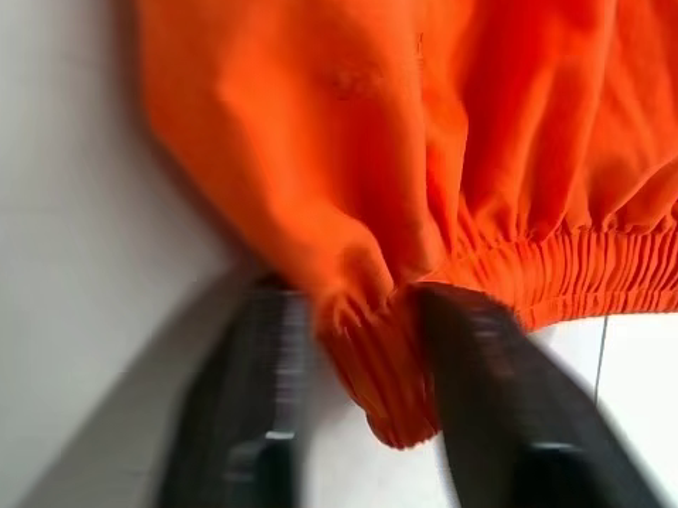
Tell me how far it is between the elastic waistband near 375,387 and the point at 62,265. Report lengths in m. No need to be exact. ~0.06m.
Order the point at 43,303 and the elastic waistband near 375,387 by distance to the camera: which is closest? The point at 43,303.
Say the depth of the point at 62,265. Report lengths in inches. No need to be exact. ~3in.
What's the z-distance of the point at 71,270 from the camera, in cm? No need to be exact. ~8cm.
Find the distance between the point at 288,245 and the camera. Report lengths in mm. ~83mm.
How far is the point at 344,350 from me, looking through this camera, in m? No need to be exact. ~0.10m.
